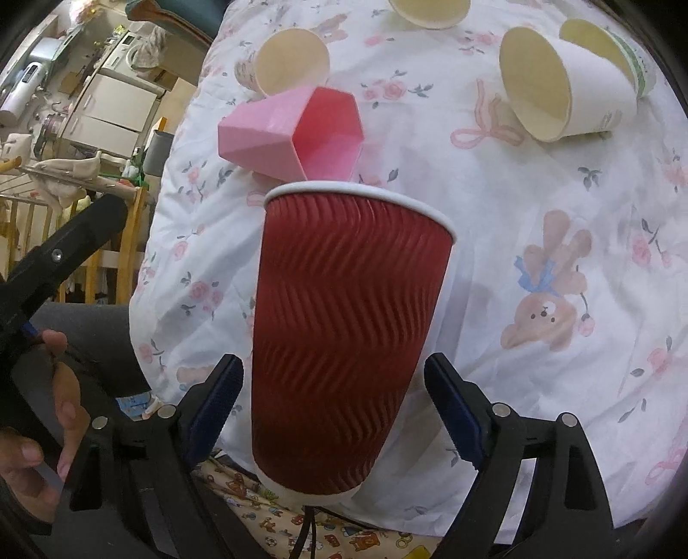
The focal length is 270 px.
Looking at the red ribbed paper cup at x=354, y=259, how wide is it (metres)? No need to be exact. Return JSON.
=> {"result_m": 0.06}
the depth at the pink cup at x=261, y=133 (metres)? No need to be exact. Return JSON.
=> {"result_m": 0.13}
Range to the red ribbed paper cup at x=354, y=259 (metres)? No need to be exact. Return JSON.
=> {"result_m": 0.08}
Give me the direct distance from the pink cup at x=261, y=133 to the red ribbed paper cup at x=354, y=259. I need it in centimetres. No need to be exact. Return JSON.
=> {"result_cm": 10}
